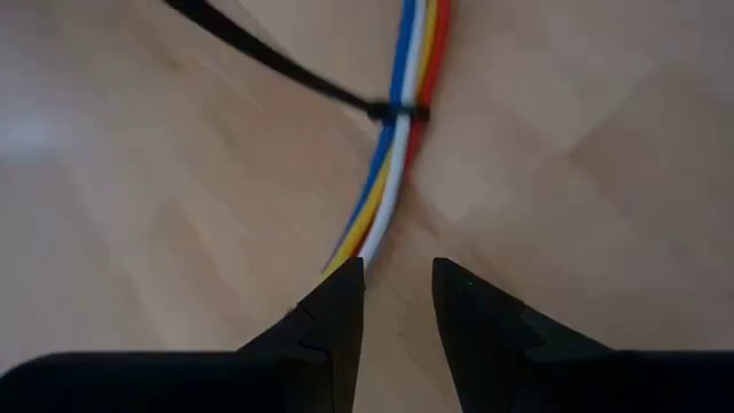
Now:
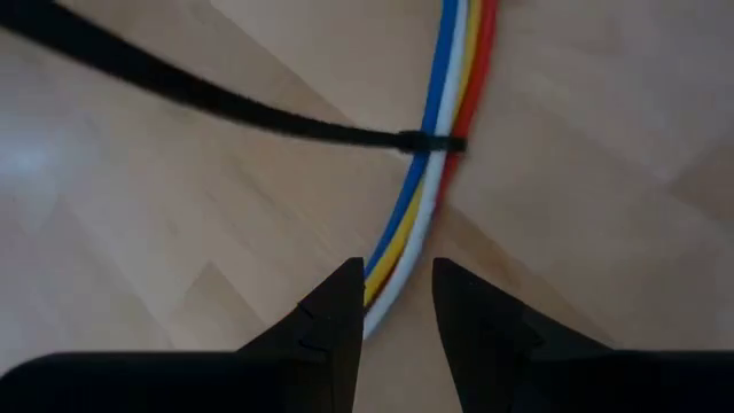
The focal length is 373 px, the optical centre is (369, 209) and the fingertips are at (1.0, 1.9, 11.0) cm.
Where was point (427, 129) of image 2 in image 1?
[394, 99]
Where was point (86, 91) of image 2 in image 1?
[90, 47]
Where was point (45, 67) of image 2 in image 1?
[56, 22]
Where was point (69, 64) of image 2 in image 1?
[78, 22]
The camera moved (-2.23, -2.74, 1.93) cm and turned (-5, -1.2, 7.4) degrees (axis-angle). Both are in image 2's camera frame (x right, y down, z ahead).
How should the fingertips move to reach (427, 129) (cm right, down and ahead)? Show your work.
Match in image 1: (394, 99)
Lens distortion: small
With the camera's turn undone = (394, 99) rotated by (5, 1.2, -7.4) degrees = (386, 60)
Shift in y = 60 - 129 = -69 px
Pixels from centre = 60 - 209 = -149 px
Depth = (focal length · move down - pixels from centre · move ahead) / shift = (373 · (-2.74) - (-149) · 1.93) / (-69) = (-1022.02 - (-287.57)) / (-69) = -734.45 / (-69) = 10.6 cm
Right of the camera = (x - centre x) · depth / focal length = (427 - 369) · 10.6 / 373 = 1.6 cm
Down from the camera = (y - centre y) · depth / focal length = (129 - 209) · 10.6 / 373 = -2.3 cm
From the fingertips = (right, down, depth) - fingertips = (1.6, -2.3, 10.6) - (1.0, 1.9, 11.0) = (0.6, -4.2, -0.4) cm
If I closed now, would that point be between the fingertips? no
